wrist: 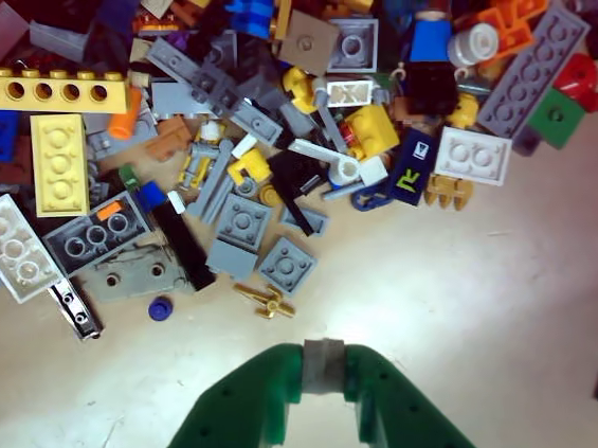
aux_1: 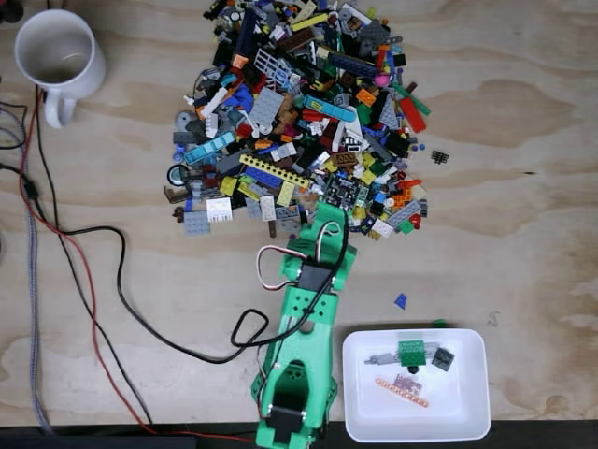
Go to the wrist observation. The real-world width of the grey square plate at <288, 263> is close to 0.017 m.
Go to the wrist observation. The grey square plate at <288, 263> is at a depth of 0.140 m.
